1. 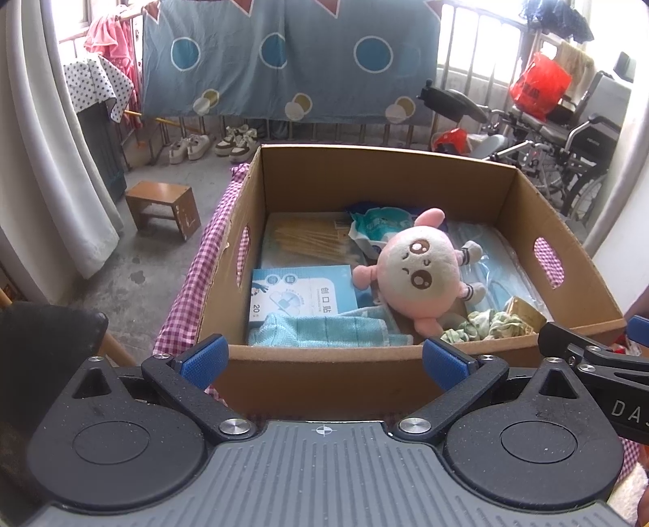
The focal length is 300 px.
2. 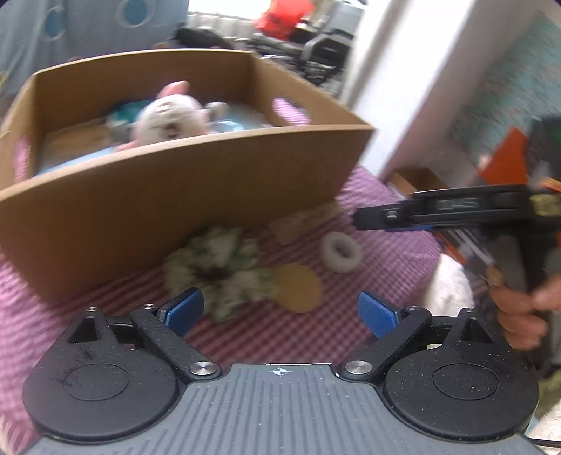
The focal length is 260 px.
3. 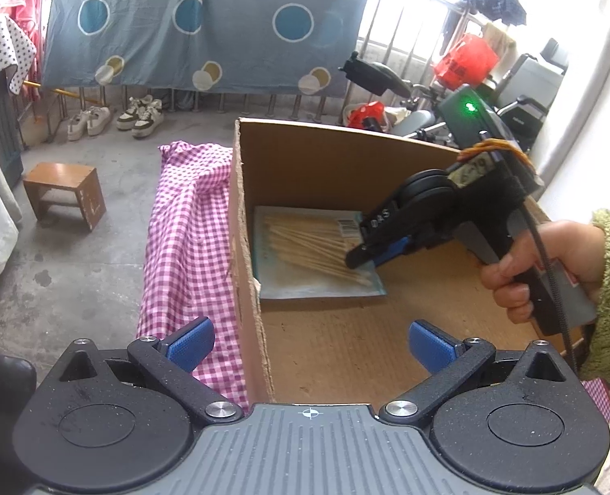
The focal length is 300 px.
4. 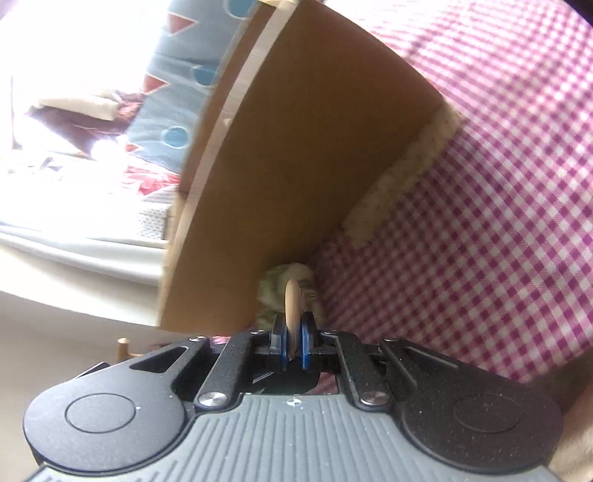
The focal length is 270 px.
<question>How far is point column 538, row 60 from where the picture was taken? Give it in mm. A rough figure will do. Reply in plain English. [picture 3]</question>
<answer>Around 1044 mm.</answer>
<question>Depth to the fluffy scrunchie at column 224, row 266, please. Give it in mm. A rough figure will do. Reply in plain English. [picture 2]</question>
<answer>Looks like 198 mm.</answer>
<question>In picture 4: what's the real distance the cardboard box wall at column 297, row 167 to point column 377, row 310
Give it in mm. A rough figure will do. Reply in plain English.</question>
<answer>Just about 106 mm.</answer>
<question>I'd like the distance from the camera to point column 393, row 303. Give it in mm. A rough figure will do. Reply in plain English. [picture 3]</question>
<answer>288 mm.</answer>
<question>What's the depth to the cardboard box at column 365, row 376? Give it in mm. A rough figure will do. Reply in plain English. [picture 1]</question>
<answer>Its depth is about 179 mm.</answer>
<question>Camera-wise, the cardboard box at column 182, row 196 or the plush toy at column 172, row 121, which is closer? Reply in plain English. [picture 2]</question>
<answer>The cardboard box is nearer the lens.</answer>
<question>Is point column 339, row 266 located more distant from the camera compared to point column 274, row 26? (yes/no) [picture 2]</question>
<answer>no</answer>
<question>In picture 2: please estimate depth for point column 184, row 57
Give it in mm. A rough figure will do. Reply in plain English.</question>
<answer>That's 312 mm.</answer>
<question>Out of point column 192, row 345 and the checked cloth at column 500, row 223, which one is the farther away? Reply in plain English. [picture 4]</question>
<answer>It's the checked cloth at column 500, row 223.</answer>
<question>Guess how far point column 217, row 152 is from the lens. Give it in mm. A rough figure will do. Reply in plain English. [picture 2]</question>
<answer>I'd estimate 161 mm.</answer>
